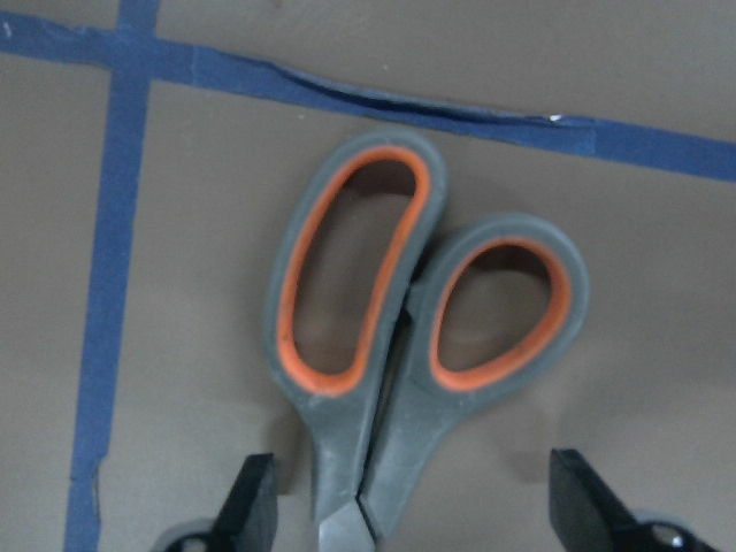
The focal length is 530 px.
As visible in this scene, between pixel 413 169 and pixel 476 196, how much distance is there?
0.061 feet

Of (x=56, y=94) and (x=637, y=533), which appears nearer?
(x=637, y=533)

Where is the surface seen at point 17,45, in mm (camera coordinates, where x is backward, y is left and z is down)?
(-132, 88, -58)

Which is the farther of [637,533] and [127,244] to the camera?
[127,244]

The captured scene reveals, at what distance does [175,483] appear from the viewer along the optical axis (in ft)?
0.491

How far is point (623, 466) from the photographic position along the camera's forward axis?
151mm

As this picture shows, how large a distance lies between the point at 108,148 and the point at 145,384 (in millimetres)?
63

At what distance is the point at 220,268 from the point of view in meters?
0.141

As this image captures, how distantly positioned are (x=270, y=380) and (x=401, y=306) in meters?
0.041

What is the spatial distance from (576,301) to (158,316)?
4.38 inches

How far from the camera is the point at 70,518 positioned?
5.94 inches

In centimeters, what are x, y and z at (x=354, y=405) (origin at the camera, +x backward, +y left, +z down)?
(-13.7, 0.4, 3.3)

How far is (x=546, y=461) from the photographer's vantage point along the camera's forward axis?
151 millimetres

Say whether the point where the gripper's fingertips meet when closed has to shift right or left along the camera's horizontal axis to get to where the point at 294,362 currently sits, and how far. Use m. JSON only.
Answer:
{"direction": "left", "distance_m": 0.032}

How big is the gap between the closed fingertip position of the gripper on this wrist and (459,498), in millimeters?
17

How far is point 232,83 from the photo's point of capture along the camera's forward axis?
0.441 ft

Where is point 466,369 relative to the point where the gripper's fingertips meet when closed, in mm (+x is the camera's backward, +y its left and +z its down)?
(15, -14, -33)

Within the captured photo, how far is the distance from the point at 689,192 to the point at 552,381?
6.2 cm

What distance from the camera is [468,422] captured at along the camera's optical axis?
0.488ft

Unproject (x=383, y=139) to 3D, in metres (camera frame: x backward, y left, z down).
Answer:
(-0.134, -0.004, -0.035)

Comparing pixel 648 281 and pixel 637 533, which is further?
pixel 648 281

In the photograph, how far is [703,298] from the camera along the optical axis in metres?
0.144

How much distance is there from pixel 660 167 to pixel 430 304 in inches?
2.77

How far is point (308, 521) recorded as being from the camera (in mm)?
152
